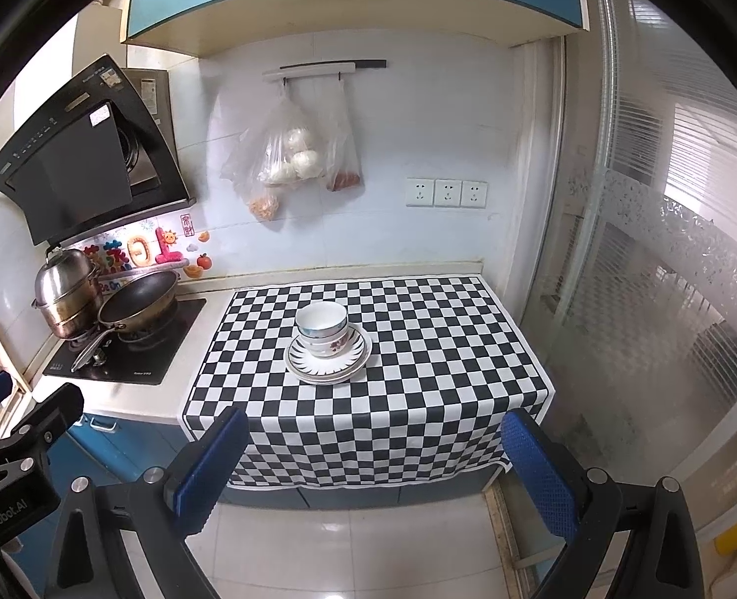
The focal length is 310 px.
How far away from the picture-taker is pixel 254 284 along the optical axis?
3.337 feet

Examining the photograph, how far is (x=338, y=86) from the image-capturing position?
0.673 metres

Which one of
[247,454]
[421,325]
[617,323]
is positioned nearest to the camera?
[617,323]

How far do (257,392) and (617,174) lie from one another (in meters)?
0.938

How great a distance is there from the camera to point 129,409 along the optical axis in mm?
563

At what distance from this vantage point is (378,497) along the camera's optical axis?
91.0 centimetres

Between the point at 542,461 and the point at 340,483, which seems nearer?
the point at 542,461

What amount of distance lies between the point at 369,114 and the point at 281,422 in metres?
0.800

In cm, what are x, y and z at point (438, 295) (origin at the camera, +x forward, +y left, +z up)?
(94.2, -21.8, 1.4)

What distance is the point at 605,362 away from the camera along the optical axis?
549mm

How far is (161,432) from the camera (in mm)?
601

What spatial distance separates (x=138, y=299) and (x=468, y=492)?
1.405 metres

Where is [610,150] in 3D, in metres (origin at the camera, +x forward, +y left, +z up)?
(0.456, -0.528, 0.344)

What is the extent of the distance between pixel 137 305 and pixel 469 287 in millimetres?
1106

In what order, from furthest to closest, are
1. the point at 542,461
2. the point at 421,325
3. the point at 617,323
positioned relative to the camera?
1. the point at 421,325
2. the point at 617,323
3. the point at 542,461

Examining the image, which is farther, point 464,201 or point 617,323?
point 464,201

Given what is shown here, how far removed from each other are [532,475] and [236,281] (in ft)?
3.507

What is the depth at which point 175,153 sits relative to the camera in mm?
735

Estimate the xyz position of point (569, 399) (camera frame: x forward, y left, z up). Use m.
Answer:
(0.690, -0.563, -0.272)

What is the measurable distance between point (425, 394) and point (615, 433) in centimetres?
47.6

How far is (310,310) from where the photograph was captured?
676mm

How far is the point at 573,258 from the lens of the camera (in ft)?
2.207

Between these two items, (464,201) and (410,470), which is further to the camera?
(464,201)
